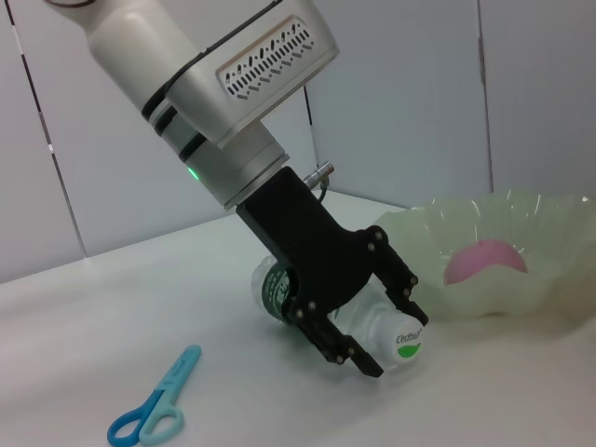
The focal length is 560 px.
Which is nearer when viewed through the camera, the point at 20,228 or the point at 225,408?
the point at 225,408

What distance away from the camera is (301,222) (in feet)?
1.156

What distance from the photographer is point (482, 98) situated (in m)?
0.601

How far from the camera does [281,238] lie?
1.142ft

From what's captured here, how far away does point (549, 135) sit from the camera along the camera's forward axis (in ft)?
1.776

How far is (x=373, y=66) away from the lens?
0.753 metres

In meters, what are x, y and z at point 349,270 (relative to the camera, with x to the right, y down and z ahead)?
(0.029, 0.029, 0.360)

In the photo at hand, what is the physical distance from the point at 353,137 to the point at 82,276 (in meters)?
0.427

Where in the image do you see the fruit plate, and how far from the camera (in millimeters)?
[521, 278], 399 millimeters

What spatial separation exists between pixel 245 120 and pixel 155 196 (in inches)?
22.73

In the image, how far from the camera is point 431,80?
663 millimetres

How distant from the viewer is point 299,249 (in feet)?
1.151

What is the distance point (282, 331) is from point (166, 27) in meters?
0.272

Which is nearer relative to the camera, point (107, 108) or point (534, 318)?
point (534, 318)

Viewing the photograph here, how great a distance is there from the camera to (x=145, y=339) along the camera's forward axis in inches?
20.66

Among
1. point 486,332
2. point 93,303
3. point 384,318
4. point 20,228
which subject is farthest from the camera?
point 20,228

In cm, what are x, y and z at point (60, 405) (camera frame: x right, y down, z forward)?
(-18.8, 14.0, 44.0)

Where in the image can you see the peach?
(484, 261)

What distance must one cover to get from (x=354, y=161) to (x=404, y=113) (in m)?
0.159
